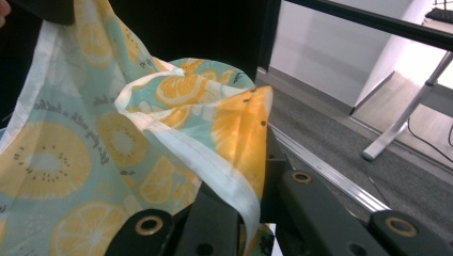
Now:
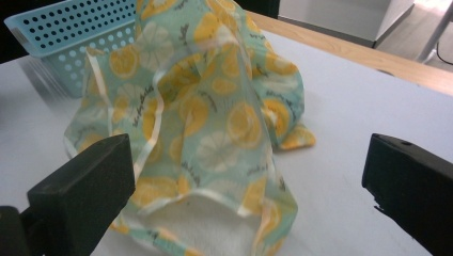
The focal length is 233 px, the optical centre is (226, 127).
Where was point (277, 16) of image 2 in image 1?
[268, 66]
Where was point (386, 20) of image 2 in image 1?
[365, 90]
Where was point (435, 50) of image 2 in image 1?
[407, 123]
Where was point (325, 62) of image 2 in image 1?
hidden
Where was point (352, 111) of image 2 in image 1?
out of view
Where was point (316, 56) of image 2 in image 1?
hidden
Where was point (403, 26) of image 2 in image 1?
[383, 91]
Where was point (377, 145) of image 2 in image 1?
on the gripper
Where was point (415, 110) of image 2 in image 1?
out of view
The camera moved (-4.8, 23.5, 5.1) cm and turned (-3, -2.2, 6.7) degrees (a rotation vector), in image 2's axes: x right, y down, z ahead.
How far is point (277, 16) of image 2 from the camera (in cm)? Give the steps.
Same point in image 1: (268, 66)
Lens distortion: small
Without the rotation = (268, 66) rotated by (3, 2.2, -6.7) degrees = (270, 47)
Parallax in y = 47 - 16 = 31 px
Pixels from centre = 47 - 127 = -80 px
Depth = (focal length * move down - pixels from centre * move ahead) / parallax = (233 * 23.5 - (-80) * 5.1) / 31 = (5475.5 - (-408)) / 31 = 5883.5 / 31 = 189.8 cm
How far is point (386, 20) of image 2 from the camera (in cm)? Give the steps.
Same point in image 1: (365, 90)
Lens distortion: small
Without the rotation = (365, 90) rotated by (3, 2.2, -6.7) degrees = (373, 59)
Parallax in y = 59 - 20 = 39 px
Pixels from centre = 59 - 127 = -68 px
Depth = (focal length * move down - pixels from centre * move ahead) / parallax = (233 * 23.5 - (-68) * 5.1) / 39 = (5475.5 - (-346.8)) / 39 = 5822.3 / 39 = 149.3 cm
